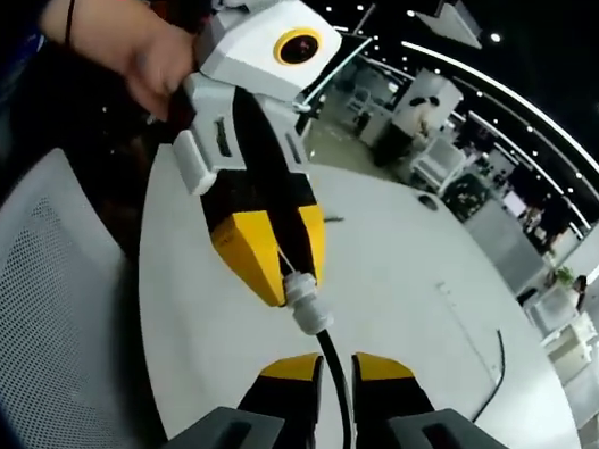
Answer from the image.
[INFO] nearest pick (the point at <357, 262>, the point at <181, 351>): The point at <181, 351>.
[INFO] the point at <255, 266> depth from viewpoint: 10.6 cm.
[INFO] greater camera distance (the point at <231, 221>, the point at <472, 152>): The point at <472, 152>.
